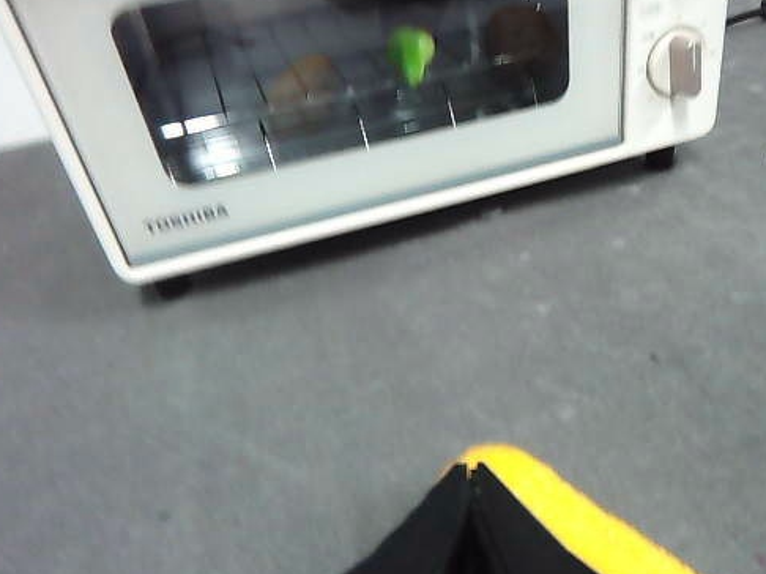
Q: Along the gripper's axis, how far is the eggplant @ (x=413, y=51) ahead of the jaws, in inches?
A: 11.9 in
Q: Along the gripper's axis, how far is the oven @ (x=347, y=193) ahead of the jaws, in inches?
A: 11.7 in
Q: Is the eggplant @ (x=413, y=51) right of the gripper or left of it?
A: left
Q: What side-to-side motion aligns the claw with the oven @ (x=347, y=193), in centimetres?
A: left 6.9 cm
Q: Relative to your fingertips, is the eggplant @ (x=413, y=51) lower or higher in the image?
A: higher
